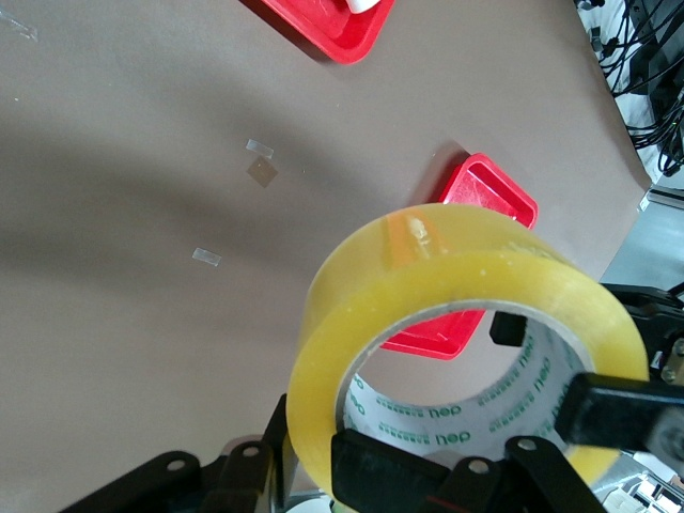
<question>Is pixel (390,53) nearer than 1000 mm to the camera or not?</question>
<answer>Yes</answer>
<question>Between pixel (620,251) and pixel (274,212), what's the distance? [millimetres] Digits only.</question>
<answer>1170</answer>
<question>How far does pixel (62,424) sit from pixel (530,385)? [millimetres] Digits only.</question>
<answer>490</answer>
<question>Hey, which is nearer the camera, pixel (620,251) or pixel (530,385)?</question>
<answer>pixel (530,385)</answer>
<question>Judging from the image, how far is pixel (36,436) from pixel (390,53)? [millimetres] Digits only.</question>
<answer>579</answer>
<question>camera to pixel (501,121) distance pls
[millimetres] Digits only.</question>
<answer>660</answer>
<question>What's the camera's distance to pixel (62,424)? [millimetres] Digits only.</question>
<answer>445</answer>
<question>How far from the camera would you say pixel (274,212) is? [millimetres] Digits only.</question>
<answer>489</answer>
